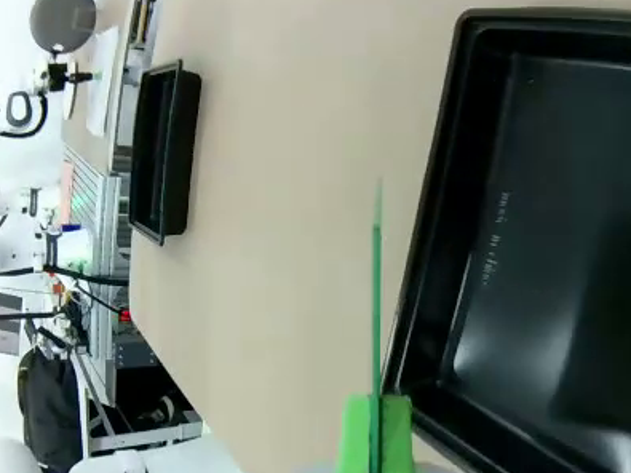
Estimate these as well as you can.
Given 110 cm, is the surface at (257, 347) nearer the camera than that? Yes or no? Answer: yes
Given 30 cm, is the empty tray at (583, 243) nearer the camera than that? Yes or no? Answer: yes
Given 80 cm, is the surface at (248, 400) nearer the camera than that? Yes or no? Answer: yes
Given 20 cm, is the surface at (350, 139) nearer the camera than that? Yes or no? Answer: no
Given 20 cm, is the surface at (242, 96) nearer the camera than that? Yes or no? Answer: no
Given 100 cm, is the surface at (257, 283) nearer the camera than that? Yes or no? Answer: yes
